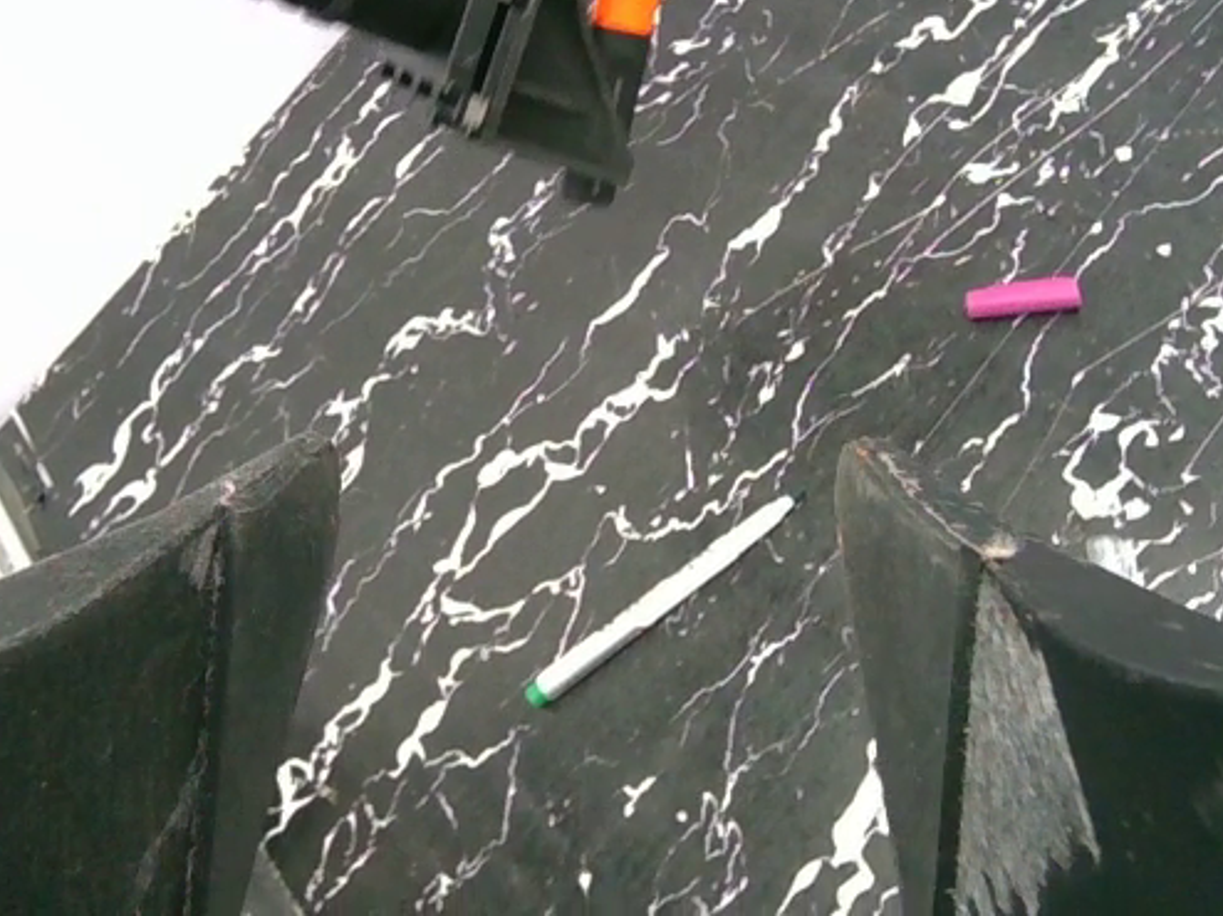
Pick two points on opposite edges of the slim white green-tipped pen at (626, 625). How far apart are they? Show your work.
True size ≈ 13.4 cm
Endpoints: (527, 700), (801, 495)
Size in pixels = √((801 - 527)² + (700 - 495)²) = 342 px
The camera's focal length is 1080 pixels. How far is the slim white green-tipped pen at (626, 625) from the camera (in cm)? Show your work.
Depth = focal length · true size / size in pixels = 1080 · 13.4 / 342 = 42.3 cm
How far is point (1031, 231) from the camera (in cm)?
43.1
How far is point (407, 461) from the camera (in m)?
0.519
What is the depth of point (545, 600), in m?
0.448
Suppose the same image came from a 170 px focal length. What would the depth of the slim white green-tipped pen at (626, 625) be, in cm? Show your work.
Depth = focal length · true size / size in pixels = 170 · 13.4 / 342 = 6.7 cm
